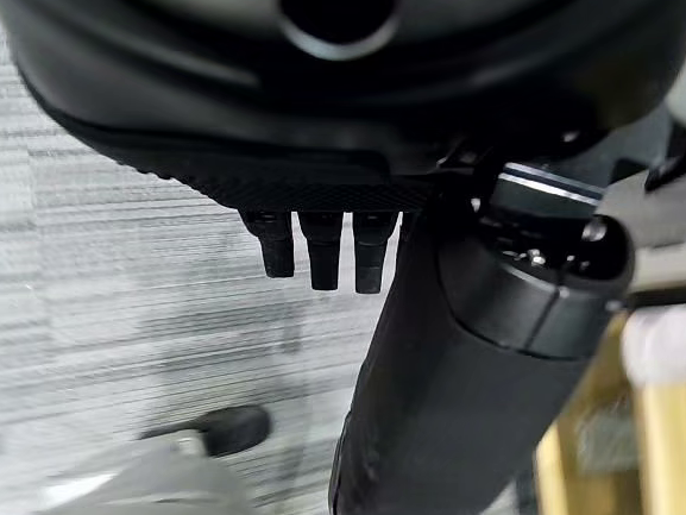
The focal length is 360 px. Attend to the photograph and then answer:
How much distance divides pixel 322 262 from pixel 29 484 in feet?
2.100

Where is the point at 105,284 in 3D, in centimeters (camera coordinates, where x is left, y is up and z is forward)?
(34.5, -4.1, 54.1)

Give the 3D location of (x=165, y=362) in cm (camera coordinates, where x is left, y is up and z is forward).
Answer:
(26.4, -15.7, 54.6)

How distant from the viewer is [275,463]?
0.558m

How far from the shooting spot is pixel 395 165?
5.9 cm

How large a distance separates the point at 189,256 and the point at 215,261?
0.038 meters

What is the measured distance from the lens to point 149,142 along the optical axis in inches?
2.35

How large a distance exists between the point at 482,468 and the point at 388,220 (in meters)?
0.074

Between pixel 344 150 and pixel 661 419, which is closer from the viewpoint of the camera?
pixel 344 150

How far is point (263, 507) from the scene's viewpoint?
0.551 m

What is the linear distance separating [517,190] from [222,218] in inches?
21.98

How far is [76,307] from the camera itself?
534 millimetres

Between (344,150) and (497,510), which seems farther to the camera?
(497,510)

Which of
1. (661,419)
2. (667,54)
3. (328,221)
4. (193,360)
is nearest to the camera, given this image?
(667,54)

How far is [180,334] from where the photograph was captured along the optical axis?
0.551 meters

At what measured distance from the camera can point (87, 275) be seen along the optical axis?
1.766ft

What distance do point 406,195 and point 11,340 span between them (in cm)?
66.7

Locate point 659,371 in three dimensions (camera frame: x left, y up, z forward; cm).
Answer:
(-31.7, -11.4, 34.4)

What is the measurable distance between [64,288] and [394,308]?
2.035 feet

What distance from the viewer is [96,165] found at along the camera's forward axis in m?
0.548

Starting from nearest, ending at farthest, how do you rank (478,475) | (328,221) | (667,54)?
(667,54) → (478,475) → (328,221)

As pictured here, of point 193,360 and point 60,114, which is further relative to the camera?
point 193,360

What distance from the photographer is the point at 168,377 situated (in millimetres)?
545
